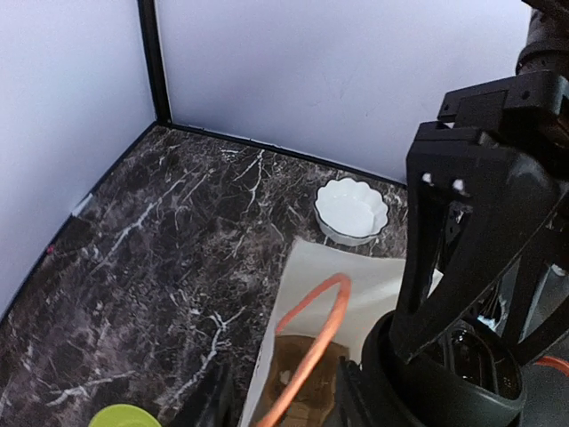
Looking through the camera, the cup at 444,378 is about 0.08 metres away.
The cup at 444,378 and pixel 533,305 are 0.08 metres apart.
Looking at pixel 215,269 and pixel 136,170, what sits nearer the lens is pixel 215,269.
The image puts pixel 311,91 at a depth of 0.61 metres.
